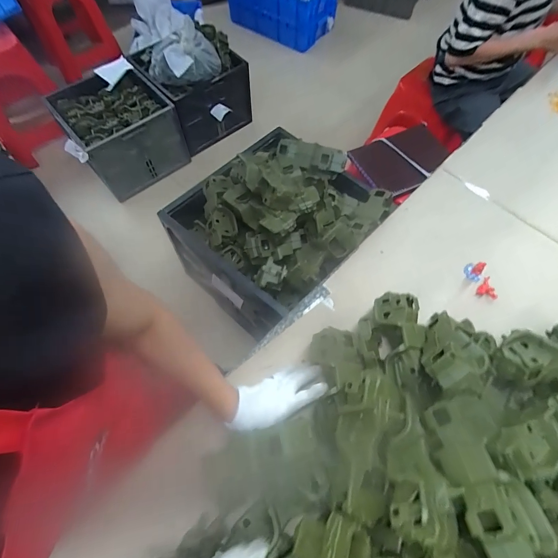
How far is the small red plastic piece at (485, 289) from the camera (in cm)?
63.9
